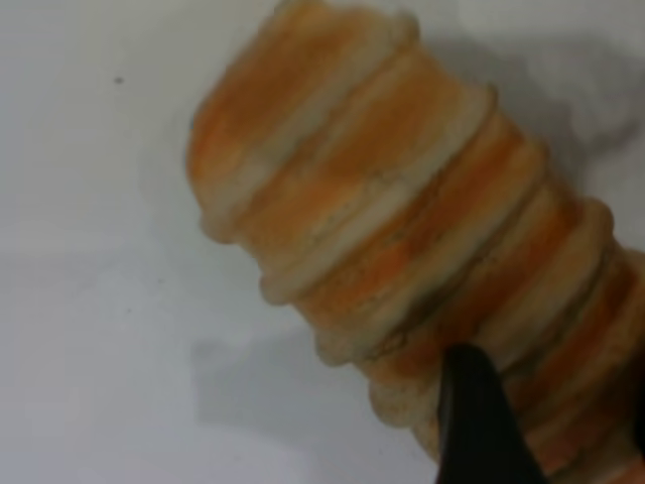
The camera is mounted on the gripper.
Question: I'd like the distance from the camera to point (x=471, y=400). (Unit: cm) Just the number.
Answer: 10.0

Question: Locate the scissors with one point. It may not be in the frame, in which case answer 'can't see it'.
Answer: can't see it

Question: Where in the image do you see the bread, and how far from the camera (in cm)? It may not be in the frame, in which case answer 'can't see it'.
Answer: (x=403, y=233), 11.8 cm

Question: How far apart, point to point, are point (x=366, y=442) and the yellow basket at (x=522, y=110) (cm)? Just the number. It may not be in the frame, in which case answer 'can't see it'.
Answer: can't see it

